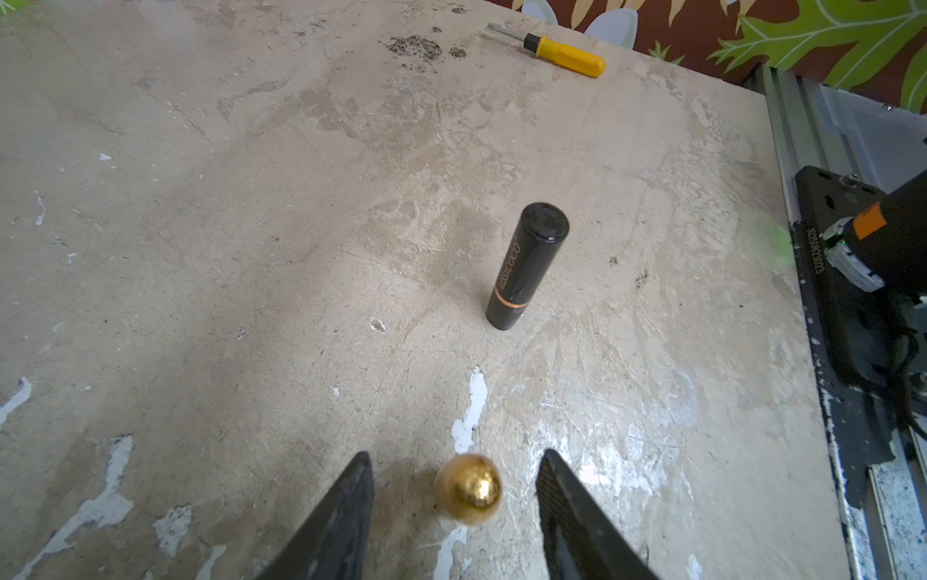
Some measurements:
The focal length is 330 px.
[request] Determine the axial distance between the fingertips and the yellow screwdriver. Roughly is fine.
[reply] 14 inches
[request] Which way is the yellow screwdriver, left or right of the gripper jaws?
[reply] Right
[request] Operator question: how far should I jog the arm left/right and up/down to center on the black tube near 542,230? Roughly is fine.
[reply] 1 inch right / 2 inches up
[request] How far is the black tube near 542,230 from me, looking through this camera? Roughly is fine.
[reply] 5 inches
